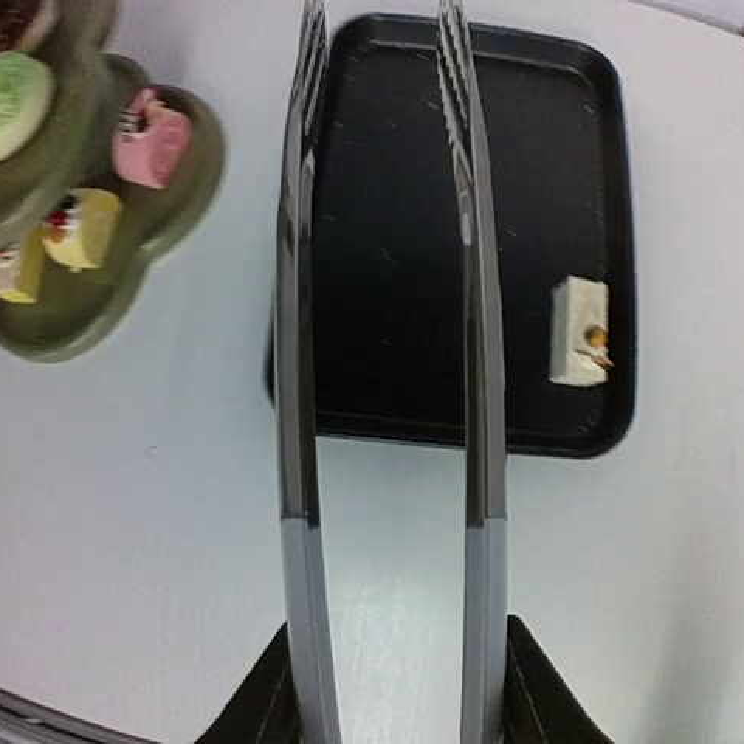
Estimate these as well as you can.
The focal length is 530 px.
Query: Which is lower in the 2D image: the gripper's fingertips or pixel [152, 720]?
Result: pixel [152, 720]
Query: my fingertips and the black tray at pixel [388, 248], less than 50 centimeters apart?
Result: yes
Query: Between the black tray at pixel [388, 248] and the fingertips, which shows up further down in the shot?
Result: the fingertips
